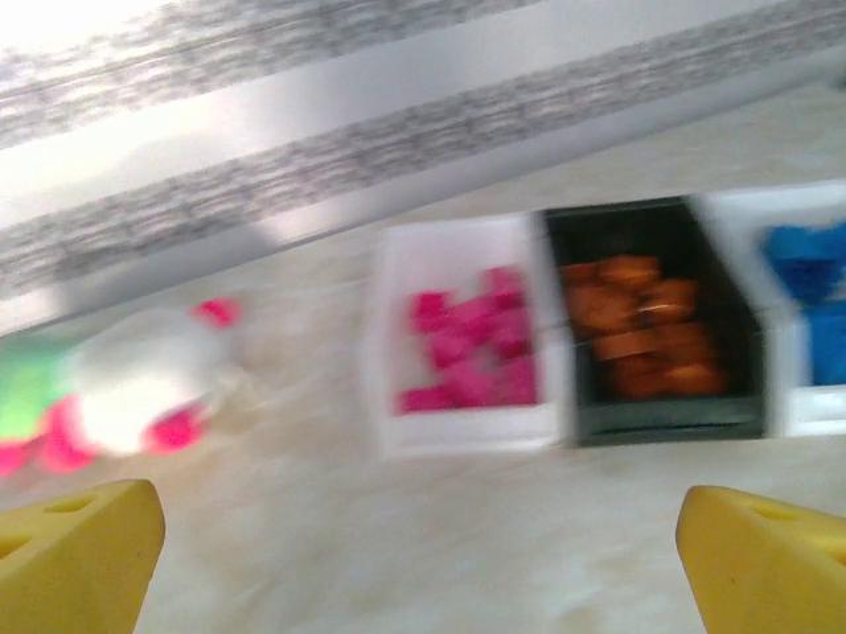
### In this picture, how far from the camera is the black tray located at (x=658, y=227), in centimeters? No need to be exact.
About 40 centimeters.

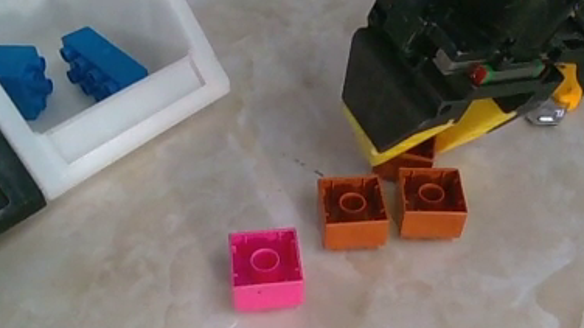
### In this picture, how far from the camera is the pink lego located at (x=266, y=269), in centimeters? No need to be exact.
About 28 centimeters.

